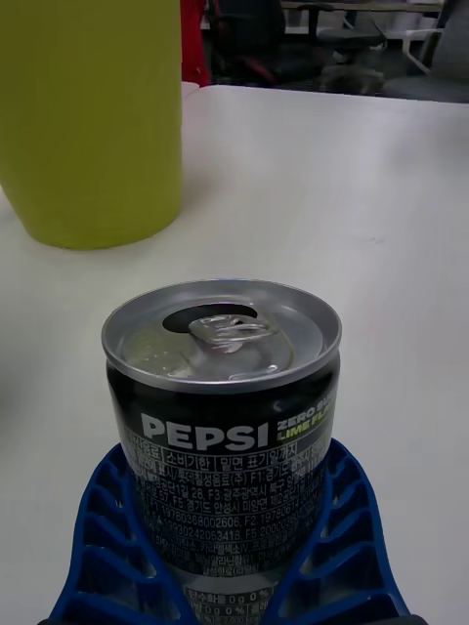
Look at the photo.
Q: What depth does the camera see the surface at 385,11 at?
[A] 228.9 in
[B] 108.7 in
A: B
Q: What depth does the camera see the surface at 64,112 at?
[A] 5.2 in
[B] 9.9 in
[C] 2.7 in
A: B
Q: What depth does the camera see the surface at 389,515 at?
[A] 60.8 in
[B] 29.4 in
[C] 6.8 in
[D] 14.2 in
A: C
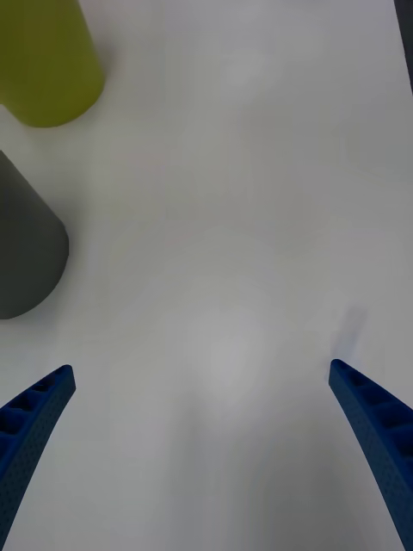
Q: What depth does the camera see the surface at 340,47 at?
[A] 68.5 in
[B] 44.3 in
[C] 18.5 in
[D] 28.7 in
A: C
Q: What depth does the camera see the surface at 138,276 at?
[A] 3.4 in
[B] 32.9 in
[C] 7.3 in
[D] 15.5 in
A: D
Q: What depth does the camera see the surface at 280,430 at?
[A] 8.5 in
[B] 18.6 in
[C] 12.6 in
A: C
